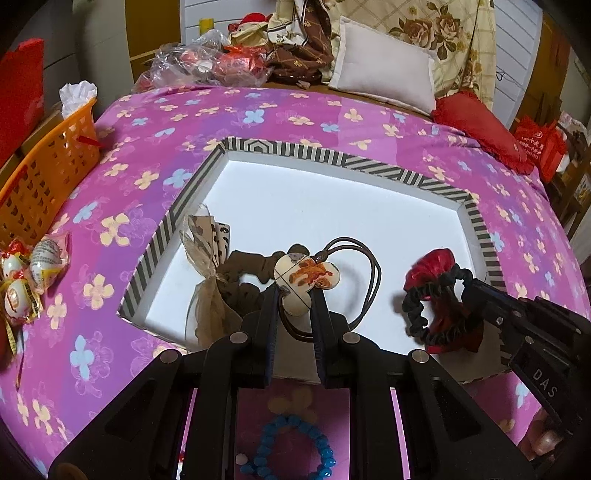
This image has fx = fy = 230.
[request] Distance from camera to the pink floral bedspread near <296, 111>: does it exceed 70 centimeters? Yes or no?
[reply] No
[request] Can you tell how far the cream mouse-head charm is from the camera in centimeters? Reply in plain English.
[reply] Around 12 centimeters.
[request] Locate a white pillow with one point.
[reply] <384, 63>
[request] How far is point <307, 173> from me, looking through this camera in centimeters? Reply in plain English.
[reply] 27 centimeters from the camera.
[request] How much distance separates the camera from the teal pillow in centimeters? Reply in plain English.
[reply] I can't find the teal pillow in this picture.
